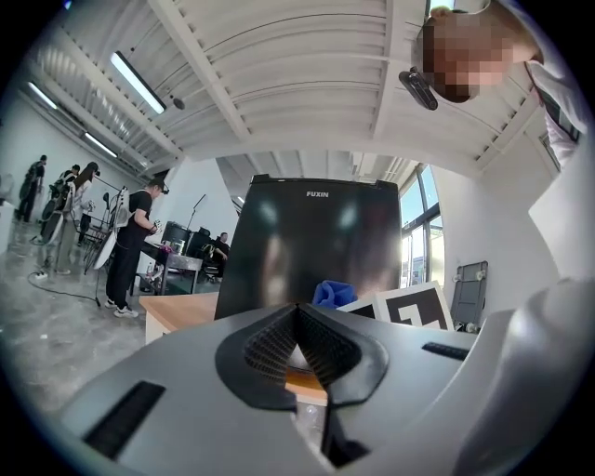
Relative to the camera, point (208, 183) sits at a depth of 3.471 m.
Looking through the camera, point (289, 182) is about 0.364 m away.
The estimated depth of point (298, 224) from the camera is 0.328 m.
